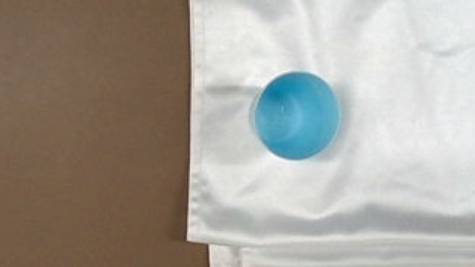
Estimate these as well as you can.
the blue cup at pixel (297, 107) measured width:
7.3 cm
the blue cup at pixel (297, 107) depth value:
49.5 cm
